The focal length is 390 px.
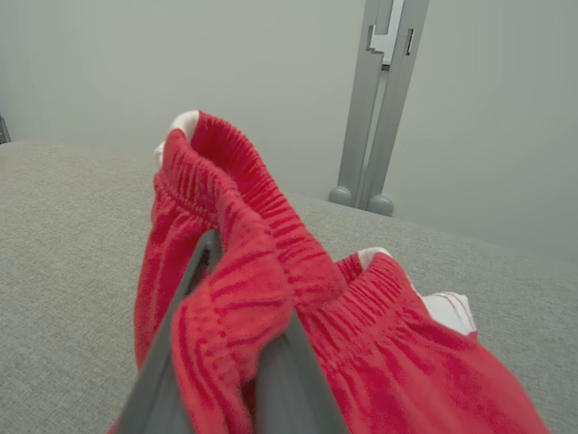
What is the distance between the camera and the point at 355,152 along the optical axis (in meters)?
0.676

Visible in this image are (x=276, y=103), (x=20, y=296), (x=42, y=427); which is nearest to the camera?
(x=42, y=427)

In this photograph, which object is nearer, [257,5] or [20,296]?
[20,296]

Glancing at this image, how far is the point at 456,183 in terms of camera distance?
25.35 inches

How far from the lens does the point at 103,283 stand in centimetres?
26.4

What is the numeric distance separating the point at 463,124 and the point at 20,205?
580 millimetres

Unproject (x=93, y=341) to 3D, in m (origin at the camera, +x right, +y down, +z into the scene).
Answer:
(-0.119, 0.078, 0.223)

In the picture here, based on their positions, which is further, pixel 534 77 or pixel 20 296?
pixel 534 77

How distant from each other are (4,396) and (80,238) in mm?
143

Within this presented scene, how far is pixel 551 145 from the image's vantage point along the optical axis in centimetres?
57.4

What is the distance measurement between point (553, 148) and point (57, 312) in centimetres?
62.1

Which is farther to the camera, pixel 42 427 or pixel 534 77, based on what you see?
pixel 534 77

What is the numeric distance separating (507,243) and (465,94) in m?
0.238

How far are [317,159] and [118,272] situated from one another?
48.3cm

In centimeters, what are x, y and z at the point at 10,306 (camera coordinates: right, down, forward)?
(-19.0, 6.2, 23.7)

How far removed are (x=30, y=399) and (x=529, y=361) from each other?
0.285m

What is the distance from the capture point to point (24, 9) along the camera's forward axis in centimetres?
77.0

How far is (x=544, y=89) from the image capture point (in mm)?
546

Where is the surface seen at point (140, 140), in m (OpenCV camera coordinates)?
(-0.331, -0.172, 0.831)

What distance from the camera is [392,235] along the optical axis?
0.366 metres

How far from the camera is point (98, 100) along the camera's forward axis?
82.0cm

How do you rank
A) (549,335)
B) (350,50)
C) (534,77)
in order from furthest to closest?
(350,50), (534,77), (549,335)

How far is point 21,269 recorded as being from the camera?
10.50 inches
